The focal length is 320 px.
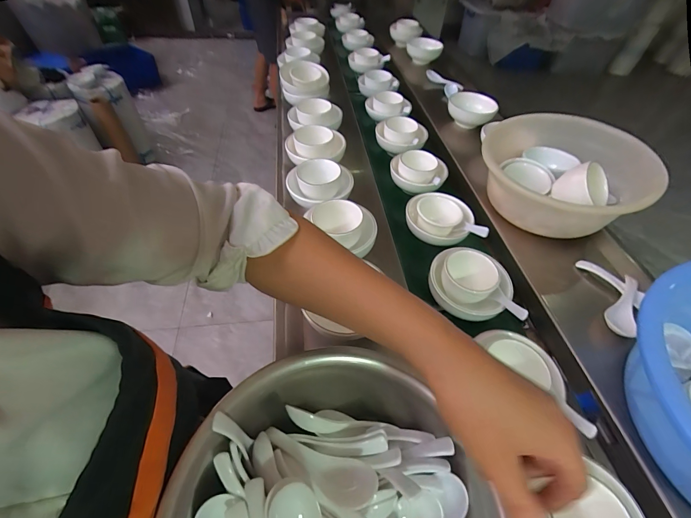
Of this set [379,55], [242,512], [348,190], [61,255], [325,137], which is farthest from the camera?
[379,55]

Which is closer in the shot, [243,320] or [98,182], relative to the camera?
[98,182]

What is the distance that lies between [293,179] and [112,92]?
1.785 metres

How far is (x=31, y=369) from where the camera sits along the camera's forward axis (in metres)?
0.153

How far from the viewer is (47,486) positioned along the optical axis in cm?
16.0

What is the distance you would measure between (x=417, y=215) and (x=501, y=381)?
1.359 ft

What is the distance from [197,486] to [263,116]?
2732 millimetres

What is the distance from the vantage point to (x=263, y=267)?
0.255m

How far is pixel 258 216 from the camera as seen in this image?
0.259 m

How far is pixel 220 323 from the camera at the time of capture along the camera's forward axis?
1416 mm

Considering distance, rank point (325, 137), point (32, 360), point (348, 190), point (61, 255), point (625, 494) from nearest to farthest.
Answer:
point (32, 360) → point (61, 255) → point (625, 494) → point (348, 190) → point (325, 137)

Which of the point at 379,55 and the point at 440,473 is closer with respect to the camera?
the point at 440,473

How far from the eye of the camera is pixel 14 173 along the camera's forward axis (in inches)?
5.98

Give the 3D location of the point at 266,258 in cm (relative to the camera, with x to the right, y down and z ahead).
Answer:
(-5.9, 0.0, 24.5)

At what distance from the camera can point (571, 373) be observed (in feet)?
1.503

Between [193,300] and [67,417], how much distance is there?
4.614 feet

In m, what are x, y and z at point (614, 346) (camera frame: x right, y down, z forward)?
(0.368, 0.119, 0.444)

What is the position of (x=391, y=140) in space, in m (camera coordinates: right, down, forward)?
(0.104, -0.271, 0.742)

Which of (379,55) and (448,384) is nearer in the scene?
(448,384)

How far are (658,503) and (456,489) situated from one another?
0.243 metres

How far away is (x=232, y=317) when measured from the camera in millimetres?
1436

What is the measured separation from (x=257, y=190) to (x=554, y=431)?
26.1 cm

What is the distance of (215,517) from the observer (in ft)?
0.769
